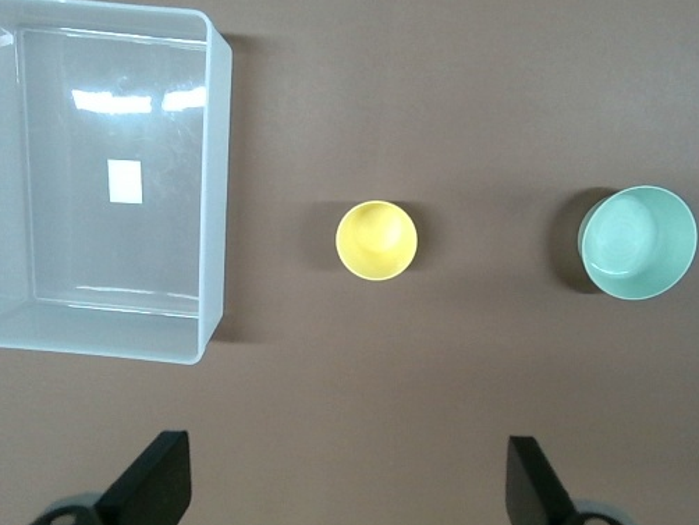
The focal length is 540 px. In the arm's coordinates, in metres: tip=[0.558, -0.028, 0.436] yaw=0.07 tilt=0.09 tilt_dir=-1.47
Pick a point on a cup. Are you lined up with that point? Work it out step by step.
Cup: pixel (376, 240)
Where the gripper would land: (372, 246)
Offset right in the image ≈ 0.005 m
Offset up in the image ≈ 0.008 m
Image right, in the arm's axes = (cos(yaw), sin(yaw)) = (cos(0.07), sin(0.07)) = (0.998, 0.070)
Image up, in the arm's axes = (-sin(yaw), cos(yaw)) = (-0.070, 0.998)
Move = offset right × image right + offset up × image up = 0.005 × (0.998, 0.070) + 0.008 × (-0.070, 0.998) = (0.004, 0.008) m
New position = tip + move = (0.558, -0.028) + (0.004, 0.008) = (0.562, -0.020) m
Distance to move = √(0.004² + 0.008²) = 0.009 m
Lined up (within 0.02 m)? 0.009 < 0.02, so yes
